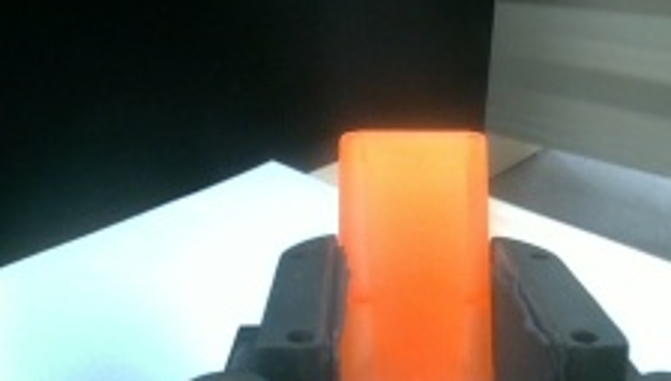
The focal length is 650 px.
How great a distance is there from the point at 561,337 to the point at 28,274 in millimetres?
428

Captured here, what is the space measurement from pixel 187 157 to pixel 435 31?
0.524 metres

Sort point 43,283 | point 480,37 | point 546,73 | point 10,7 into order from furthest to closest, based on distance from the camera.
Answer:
point 546,73
point 480,37
point 10,7
point 43,283

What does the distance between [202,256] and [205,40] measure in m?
0.572

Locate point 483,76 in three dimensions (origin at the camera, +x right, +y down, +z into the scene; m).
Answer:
(0.301, -0.228, 1.337)

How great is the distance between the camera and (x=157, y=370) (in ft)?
1.076

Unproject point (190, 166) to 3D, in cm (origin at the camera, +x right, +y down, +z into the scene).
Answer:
(-21.2, -3.4, 97.0)

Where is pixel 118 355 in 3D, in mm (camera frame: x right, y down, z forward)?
(-116, 88, 343)

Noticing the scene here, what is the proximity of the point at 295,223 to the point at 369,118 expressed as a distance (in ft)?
2.383

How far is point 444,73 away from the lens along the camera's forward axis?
125.7 cm

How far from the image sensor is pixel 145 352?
0.343 m

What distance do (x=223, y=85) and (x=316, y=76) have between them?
167 millimetres

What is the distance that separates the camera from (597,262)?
420 millimetres

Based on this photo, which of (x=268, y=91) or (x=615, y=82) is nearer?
(x=268, y=91)

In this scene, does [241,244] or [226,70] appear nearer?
[241,244]

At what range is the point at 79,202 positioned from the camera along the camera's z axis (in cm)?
87.8

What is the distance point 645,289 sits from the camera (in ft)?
1.274

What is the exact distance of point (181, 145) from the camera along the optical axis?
3.126 feet

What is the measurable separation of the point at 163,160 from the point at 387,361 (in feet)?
2.937

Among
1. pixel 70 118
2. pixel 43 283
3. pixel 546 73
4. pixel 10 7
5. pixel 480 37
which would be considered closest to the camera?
pixel 43 283

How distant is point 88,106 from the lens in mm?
859

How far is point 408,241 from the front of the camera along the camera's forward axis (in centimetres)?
8.7
